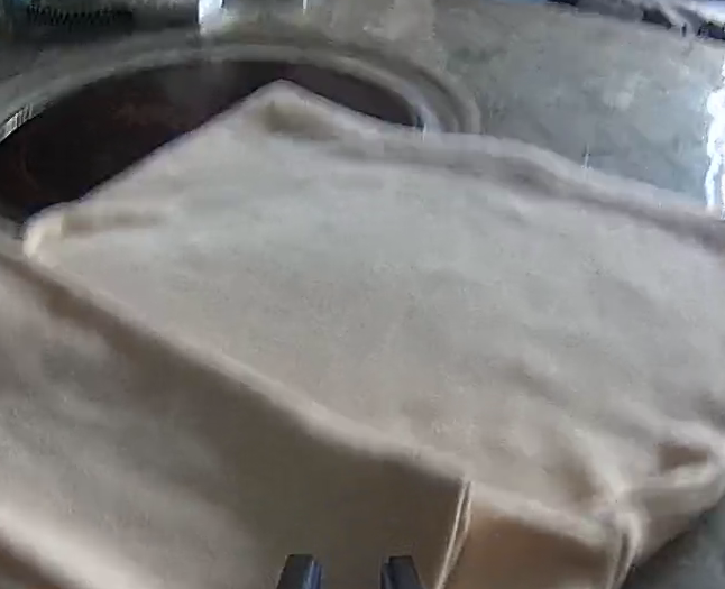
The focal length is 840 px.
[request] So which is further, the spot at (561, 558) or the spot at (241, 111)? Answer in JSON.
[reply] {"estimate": "spot at (241, 111)"}
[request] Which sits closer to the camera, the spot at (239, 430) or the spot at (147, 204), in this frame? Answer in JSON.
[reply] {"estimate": "spot at (239, 430)"}
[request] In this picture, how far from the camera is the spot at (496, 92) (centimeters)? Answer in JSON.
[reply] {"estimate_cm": 47}
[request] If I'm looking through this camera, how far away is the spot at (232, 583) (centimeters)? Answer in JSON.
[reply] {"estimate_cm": 18}
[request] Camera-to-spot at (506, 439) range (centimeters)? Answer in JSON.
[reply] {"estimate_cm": 22}
